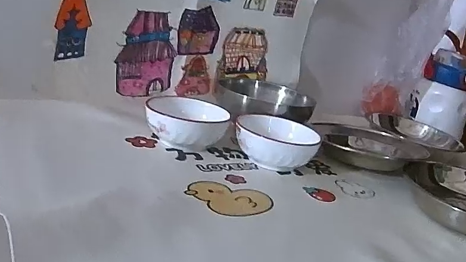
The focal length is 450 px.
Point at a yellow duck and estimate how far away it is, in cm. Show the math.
Location: (231, 197)
Endpoints: (184, 191), (271, 209)
Size in the image = √((271 − 184)² + (209 − 191)²) = 89 px
Actual size ≈ 7.2 cm
Depth = focal length × actual size / size in the image = 450 × 7.2 / 89 = 36.4 cm
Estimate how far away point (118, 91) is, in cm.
55.8
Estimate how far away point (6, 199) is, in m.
0.296
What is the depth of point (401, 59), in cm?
64.2
